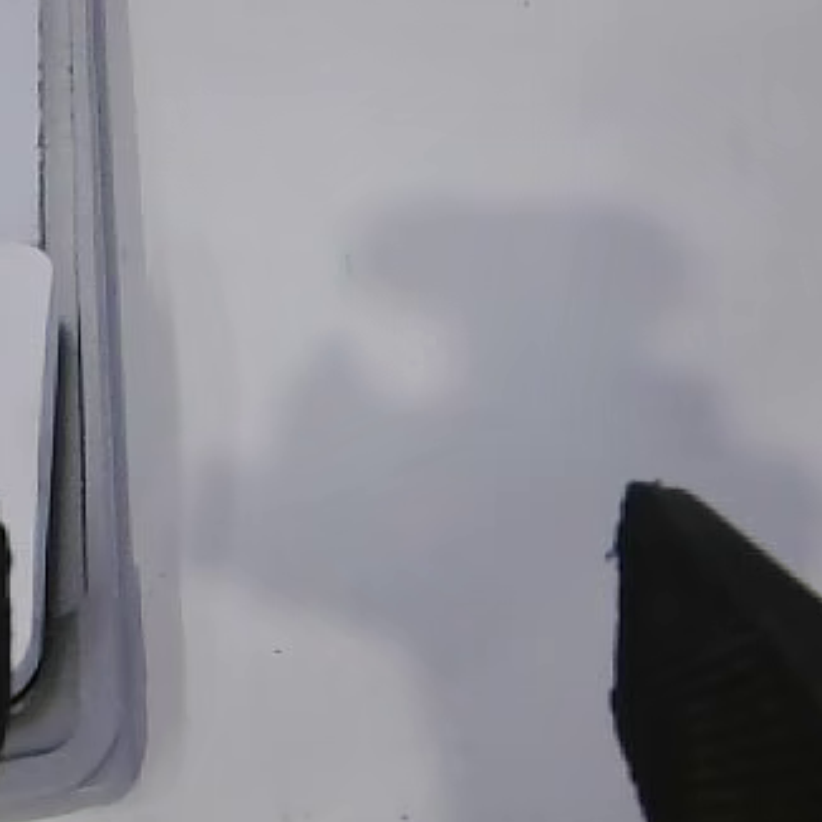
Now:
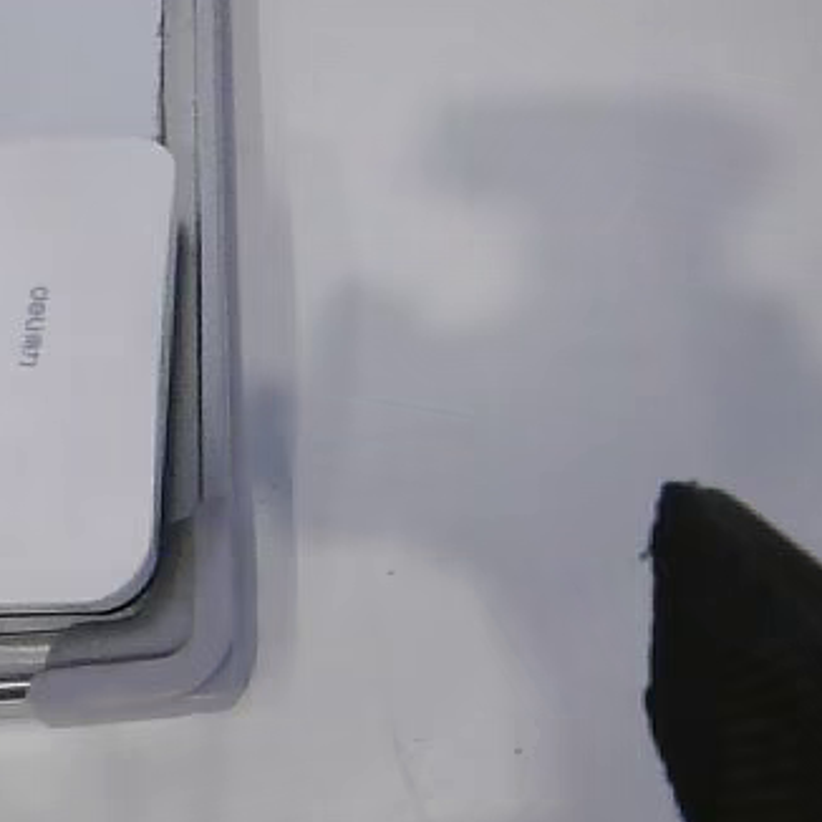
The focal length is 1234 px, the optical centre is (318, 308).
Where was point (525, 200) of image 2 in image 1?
[395, 286]
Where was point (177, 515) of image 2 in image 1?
[62, 609]
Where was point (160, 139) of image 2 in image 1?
[39, 245]
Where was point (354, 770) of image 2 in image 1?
out of view
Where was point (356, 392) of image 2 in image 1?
[239, 478]
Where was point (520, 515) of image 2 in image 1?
[400, 588]
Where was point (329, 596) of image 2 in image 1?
[216, 680]
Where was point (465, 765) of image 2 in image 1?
out of view
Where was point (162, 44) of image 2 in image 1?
[41, 154]
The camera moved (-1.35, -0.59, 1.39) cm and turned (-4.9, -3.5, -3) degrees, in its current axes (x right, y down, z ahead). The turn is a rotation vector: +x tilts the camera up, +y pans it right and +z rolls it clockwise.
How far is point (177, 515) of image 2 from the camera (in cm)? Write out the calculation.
Match in image 1: (62, 609)
Lens distortion: small
Corrected for the turn = (62, 609) rotated by (4.9, 3.5, 3) degrees = (131, 485)
Shift in x = 131 − 177 = -46 px
Pixels from centre = 131 − 318 = -187 px
Depth = (focal length × move right − pixels from centre × move ahead) / shift = (1234 × (-1.35) − (-187) × 1.39) / (-46) = (-1665.9 − (-259.93)) / (-46) = -1405.97 / (-46) = 30.6 cm
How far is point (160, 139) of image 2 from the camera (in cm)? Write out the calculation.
Match in image 1: (39, 245)
Lens distortion: small
Corrected for the turn = (39, 245) rotated by (4.9, 3.5, 3) degrees = (122, 127)
Shift in x = 122 − 160 = -38 px
Pixels from centre = 122 − 318 = -196 px
Depth = (focal length × move right − pixels from centre × move ahead) / shift = (1234 × (-1.35) − (-196) × 1.39) / (-38) = (-1665.9 − (-272.44)) / (-38) = -1393.46 / (-38) = 36.7 cm
